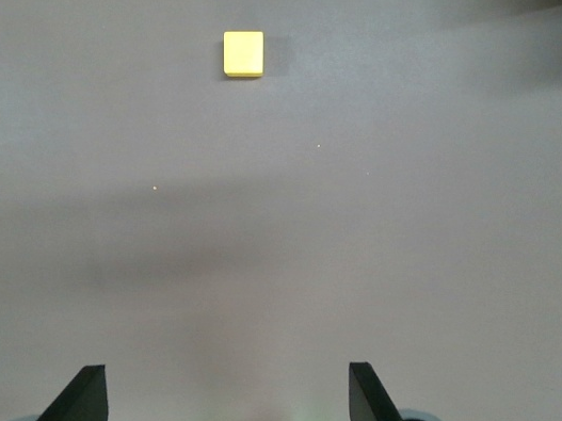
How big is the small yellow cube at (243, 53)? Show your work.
True size ≈ 5.5 cm
Endpoints: (243, 31), (243, 77)
Size in pixels = 77 − 31 = 46 px
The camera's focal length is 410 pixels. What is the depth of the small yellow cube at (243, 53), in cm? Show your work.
Depth = focal length × true size ÷ size in pixels = 410 × 5.5 ÷ 46 = 49.0 cm
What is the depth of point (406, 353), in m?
0.66
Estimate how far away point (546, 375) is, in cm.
66.7
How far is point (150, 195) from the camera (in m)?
0.61
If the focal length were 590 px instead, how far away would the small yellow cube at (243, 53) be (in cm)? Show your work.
Depth = focal length × true size ÷ size in pixels = 590 × 5.5 ÷ 46 = 70.5 cm
